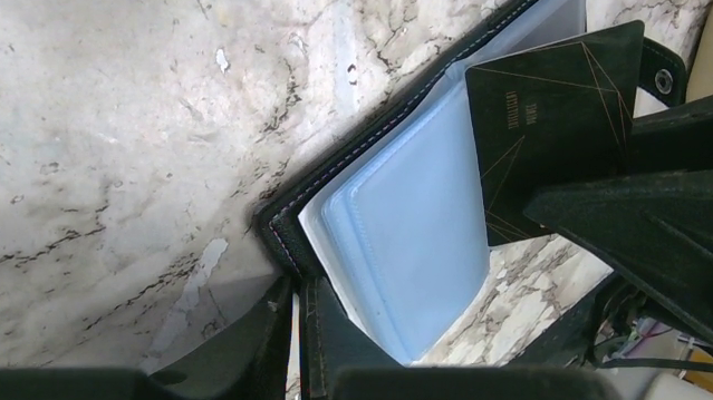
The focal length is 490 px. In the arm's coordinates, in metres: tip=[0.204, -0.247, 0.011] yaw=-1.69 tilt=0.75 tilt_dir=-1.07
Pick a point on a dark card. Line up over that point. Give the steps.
Dark card: at (550, 94)
Going straight down, the gripper lands at: (290, 280)
Gap right in the image ≈ 0.093 m
Gap up in the image ≈ 0.050 m
Image right, in the arm's axes = (cos(yaw), sin(yaw)) = (cos(-1.69), sin(-1.69)) = (-0.119, -0.993)
Image up, in the arm's axes = (-sin(yaw), cos(yaw)) = (0.993, -0.119)
Move = gap right × image right + gap up × image up = 0.093 × (-0.119, -0.993) + 0.050 × (0.993, -0.119) = (0.039, -0.098) m
Goal = tip + move = (0.204, -0.247) + (0.039, -0.098) = (0.243, -0.345) m
Length of the move = √(0.039² + (-0.098)²) = 0.105 m
Lined up before moving (within 0.02 m)? 0.105 ≥ 0.02, so no
